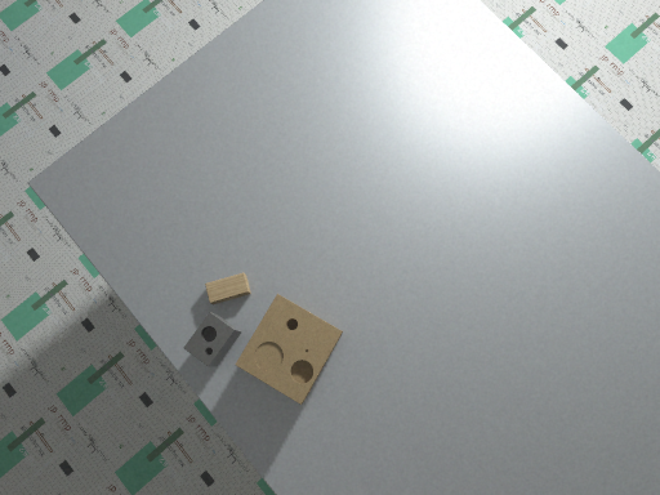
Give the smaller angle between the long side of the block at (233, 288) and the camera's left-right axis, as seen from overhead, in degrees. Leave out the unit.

16

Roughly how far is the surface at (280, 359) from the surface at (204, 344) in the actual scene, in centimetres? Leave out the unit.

12.4

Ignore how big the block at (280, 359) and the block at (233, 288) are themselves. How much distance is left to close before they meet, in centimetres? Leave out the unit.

5.0

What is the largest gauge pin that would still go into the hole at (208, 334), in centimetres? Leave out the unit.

2.5

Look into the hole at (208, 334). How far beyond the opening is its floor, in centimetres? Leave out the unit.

1.7

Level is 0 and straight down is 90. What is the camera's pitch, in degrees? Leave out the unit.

78

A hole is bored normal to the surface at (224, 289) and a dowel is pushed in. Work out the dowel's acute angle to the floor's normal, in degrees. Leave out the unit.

1

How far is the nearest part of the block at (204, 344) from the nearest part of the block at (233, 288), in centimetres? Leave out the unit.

2.0

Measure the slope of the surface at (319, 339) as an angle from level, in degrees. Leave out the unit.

0

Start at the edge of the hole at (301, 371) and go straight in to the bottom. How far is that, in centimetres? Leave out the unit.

1.4

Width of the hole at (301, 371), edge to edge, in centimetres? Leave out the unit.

3.7

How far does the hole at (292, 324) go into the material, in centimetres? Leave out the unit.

2.2

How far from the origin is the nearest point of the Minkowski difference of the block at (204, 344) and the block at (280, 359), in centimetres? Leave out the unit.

2.9

